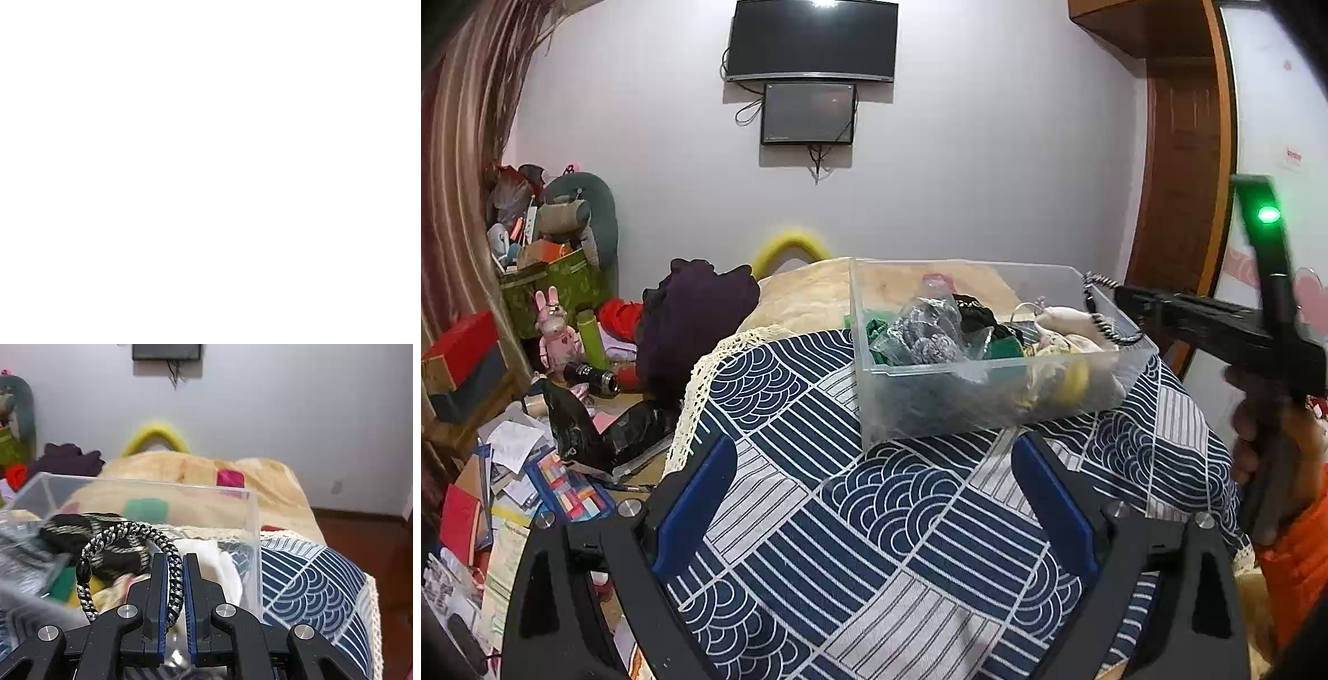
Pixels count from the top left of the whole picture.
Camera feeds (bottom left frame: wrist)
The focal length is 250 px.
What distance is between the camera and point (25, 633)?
175mm

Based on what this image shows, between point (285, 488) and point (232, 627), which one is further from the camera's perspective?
point (285, 488)

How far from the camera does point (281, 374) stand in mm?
1316

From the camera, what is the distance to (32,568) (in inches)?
6.81

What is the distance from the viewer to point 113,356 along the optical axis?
125.1cm

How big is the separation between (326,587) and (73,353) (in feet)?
5.71

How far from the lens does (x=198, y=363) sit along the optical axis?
129.8 cm

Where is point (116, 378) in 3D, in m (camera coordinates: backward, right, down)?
(-1.327, -0.532, -0.818)

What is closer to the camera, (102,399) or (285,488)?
(285,488)

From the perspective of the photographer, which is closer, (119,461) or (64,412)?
(119,461)

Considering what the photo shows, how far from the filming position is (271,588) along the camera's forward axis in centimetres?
23.6

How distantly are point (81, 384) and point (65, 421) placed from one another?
28.9cm

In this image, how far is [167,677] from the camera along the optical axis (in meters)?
0.17

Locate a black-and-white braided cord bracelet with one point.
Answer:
(113,553)

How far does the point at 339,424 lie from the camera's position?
4.787 ft

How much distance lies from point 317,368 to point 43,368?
1.79m

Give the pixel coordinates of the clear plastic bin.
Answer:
[254,553]

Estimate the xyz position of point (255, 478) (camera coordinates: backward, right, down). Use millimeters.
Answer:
(-780, 154, -102)

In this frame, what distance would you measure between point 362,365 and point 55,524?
6.078ft
